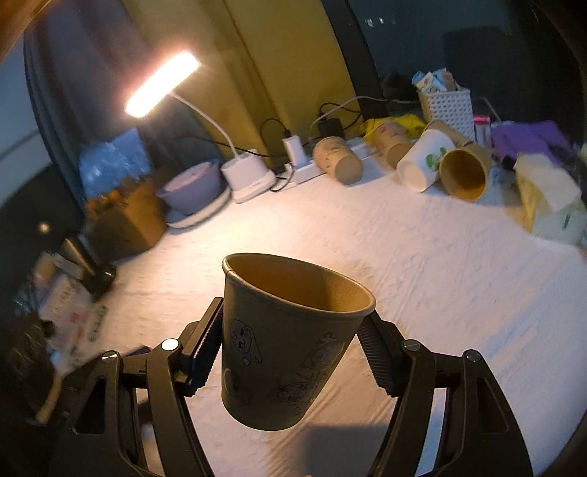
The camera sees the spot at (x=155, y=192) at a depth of 47.1 centimetres.
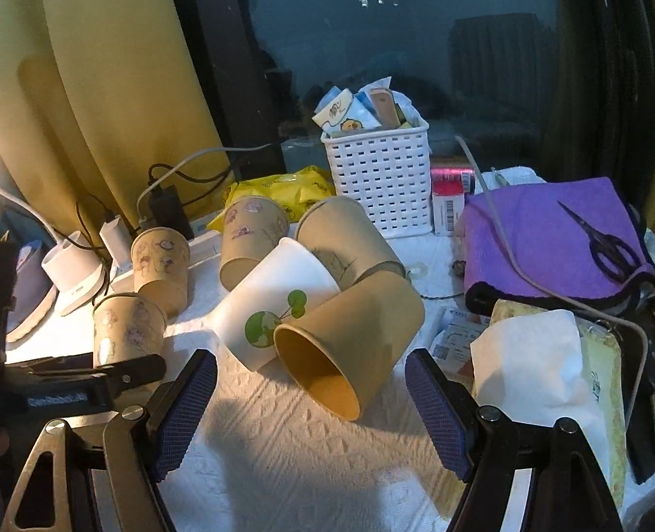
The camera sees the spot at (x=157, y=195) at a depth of 31.0 centimetres.
